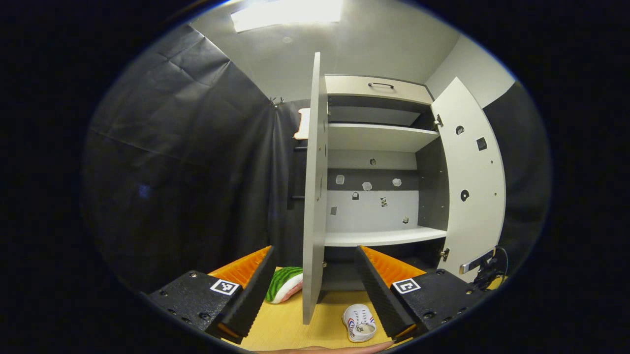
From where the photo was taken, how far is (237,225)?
28.60 inches

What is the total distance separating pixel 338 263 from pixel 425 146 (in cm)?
77.7

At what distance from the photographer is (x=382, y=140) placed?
2.086ft

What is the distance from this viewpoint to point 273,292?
39.4 cm

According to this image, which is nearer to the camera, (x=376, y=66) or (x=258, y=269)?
(x=258, y=269)

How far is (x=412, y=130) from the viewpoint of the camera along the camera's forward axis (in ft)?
1.680

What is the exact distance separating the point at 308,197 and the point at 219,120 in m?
0.658

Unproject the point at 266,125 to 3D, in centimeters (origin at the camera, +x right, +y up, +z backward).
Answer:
(-34.8, 43.4, -102.9)

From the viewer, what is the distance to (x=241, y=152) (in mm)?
779

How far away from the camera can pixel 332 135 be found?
0.638m

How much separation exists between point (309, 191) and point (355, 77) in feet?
2.159

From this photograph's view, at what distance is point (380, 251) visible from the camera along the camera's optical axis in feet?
2.193

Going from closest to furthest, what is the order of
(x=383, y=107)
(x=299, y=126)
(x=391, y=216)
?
(x=383, y=107) → (x=391, y=216) → (x=299, y=126)

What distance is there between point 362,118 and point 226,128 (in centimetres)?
68.9

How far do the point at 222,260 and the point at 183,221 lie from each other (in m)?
0.316

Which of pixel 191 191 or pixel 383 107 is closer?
pixel 191 191

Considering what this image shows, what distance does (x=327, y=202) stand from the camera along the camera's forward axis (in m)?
0.760

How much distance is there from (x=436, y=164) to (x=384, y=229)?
1.455 ft

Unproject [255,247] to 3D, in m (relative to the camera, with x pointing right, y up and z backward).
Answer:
(-0.358, -0.466, -0.808)

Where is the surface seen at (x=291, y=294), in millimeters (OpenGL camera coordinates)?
(-88, -492, -434)

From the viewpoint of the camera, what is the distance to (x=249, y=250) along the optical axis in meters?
0.760

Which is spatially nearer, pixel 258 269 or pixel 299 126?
pixel 258 269

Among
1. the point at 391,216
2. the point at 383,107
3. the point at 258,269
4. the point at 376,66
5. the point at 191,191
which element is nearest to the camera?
the point at 258,269
